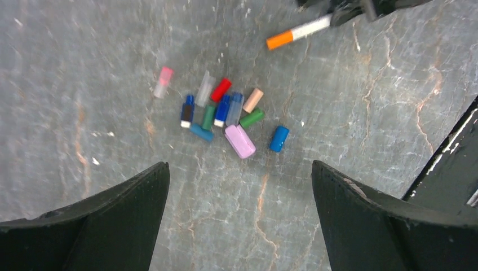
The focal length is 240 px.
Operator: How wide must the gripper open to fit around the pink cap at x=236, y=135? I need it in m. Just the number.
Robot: 0.022
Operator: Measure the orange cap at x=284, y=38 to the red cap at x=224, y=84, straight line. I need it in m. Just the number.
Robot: 0.089
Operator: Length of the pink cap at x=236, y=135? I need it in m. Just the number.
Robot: 0.044
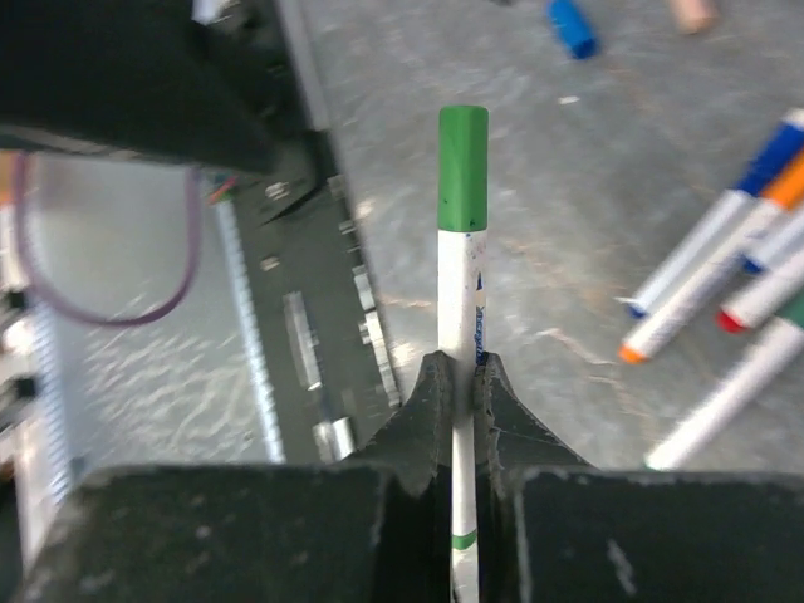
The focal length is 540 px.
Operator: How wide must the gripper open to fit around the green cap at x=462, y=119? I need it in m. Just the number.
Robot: 0.011
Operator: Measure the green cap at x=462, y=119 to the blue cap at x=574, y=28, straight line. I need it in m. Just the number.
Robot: 0.181
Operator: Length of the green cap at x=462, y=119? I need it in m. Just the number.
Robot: 0.030
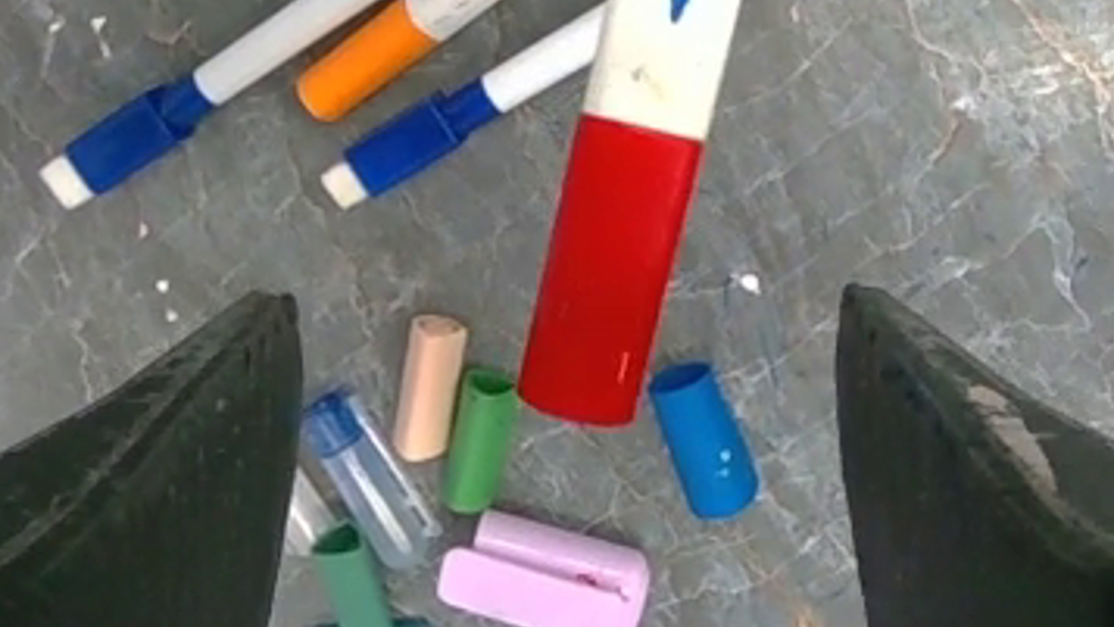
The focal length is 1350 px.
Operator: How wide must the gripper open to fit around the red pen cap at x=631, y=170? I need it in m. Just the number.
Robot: 0.012
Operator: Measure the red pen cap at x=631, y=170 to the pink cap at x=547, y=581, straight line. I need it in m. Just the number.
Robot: 0.187
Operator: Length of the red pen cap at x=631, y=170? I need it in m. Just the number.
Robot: 0.029
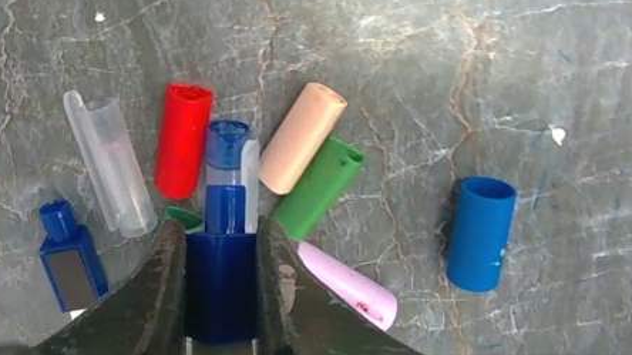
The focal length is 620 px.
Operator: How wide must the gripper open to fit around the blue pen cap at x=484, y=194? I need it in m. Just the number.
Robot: 0.015
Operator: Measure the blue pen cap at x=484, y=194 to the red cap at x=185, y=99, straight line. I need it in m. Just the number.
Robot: 0.089
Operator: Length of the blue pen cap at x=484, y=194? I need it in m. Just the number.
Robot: 0.033
